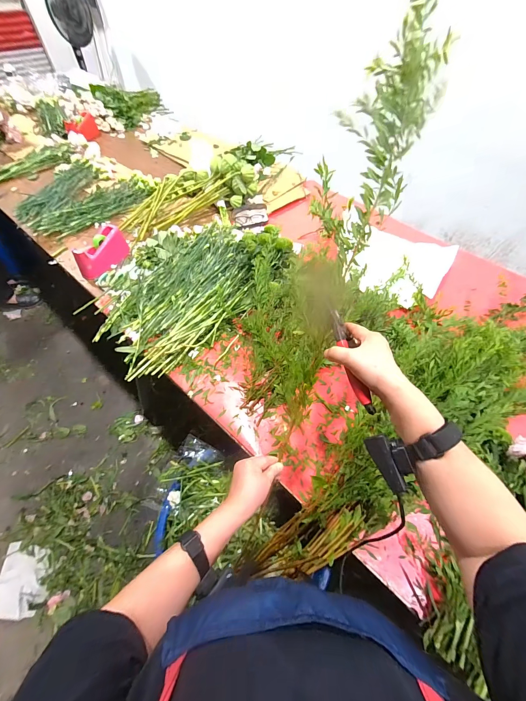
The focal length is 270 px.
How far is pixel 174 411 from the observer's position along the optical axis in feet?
5.13

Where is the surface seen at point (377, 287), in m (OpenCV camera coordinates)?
(0.411, -0.226, 0.979)

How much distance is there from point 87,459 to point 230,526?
4.509ft

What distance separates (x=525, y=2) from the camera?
1313 millimetres

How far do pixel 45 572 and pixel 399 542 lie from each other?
144.5 cm

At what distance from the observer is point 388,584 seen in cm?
56.2

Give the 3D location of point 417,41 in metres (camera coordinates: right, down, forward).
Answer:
(0.251, -0.500, 0.443)

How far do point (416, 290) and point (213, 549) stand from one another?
3.361 ft

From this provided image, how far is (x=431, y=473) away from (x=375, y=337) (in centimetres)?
18.8

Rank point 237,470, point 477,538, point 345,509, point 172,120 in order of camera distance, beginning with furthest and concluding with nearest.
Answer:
1. point 172,120
2. point 345,509
3. point 237,470
4. point 477,538

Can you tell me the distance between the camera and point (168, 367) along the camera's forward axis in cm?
82.4

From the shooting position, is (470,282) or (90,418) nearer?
(470,282)

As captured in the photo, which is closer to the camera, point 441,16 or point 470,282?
point 470,282

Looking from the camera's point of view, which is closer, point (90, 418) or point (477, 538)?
point (477, 538)

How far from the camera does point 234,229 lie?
3.829 ft

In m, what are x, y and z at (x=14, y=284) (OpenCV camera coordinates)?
(-1.860, -0.498, 2.052)

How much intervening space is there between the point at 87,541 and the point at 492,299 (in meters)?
2.02

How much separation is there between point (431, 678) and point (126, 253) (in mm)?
1326

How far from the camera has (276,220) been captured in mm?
1300

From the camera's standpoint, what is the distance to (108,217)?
4.318 ft

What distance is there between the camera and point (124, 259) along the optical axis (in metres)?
1.11

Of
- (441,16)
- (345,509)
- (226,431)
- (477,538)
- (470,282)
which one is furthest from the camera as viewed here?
(441,16)

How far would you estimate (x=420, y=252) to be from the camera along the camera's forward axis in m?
1.12
